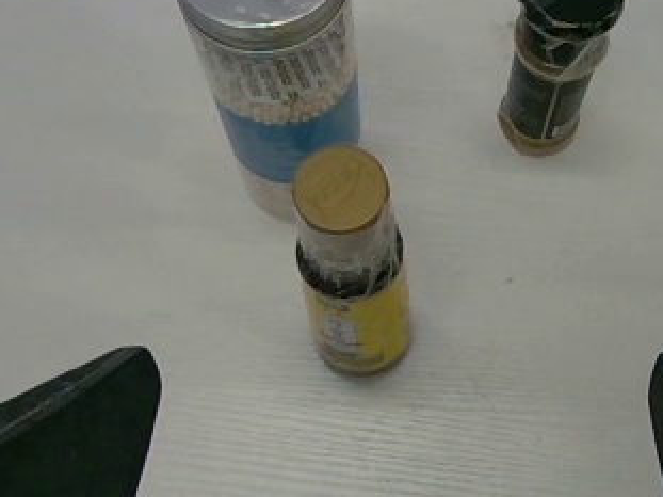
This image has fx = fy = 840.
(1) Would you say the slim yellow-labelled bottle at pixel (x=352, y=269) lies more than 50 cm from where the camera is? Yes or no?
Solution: no
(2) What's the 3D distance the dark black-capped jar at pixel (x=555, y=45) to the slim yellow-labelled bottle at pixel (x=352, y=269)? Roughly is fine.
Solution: roughly 13 cm
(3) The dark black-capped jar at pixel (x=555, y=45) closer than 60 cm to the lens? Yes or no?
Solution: yes
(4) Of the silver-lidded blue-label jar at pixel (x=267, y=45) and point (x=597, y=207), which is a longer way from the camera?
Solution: point (x=597, y=207)
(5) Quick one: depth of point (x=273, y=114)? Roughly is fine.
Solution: roughly 31 cm
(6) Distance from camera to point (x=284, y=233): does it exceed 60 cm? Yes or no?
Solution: no
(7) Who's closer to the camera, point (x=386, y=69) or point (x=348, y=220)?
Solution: point (x=348, y=220)
